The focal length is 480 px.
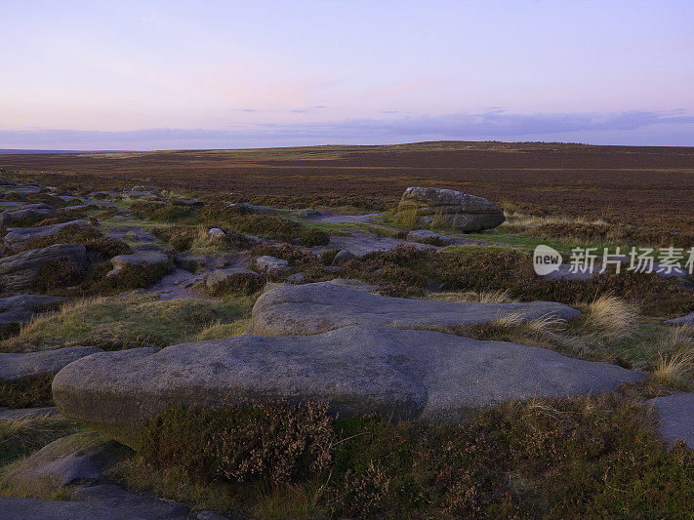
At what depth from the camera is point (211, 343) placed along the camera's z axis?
7081mm

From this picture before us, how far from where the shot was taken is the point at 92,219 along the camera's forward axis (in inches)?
1128

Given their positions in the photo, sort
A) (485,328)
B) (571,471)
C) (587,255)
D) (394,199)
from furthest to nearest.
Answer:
(394,199) > (587,255) > (485,328) > (571,471)

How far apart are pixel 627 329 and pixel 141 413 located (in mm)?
9138

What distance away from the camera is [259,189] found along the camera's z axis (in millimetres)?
62216

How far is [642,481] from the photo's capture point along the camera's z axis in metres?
4.32

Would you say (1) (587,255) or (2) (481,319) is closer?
(2) (481,319)

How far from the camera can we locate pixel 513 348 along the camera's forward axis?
708 cm

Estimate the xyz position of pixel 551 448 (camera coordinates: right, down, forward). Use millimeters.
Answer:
(2083, 1913, 4843)

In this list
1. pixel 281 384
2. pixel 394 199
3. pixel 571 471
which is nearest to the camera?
pixel 571 471

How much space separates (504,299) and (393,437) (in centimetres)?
838

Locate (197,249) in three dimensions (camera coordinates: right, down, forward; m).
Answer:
(-6.53, -0.47, 21.30)

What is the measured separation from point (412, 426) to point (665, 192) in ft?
234

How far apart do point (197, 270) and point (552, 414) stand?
1603cm

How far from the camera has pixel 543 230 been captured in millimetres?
26231

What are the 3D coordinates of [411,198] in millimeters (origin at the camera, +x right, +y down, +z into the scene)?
(4152, -3954, 30872)

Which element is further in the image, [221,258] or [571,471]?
[221,258]

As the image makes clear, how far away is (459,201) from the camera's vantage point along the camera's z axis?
95.4ft

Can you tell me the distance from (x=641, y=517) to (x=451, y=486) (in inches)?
63.5

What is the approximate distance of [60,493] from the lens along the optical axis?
207 inches

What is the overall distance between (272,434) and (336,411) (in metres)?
0.77

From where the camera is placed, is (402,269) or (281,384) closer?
(281,384)

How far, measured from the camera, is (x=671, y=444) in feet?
15.2
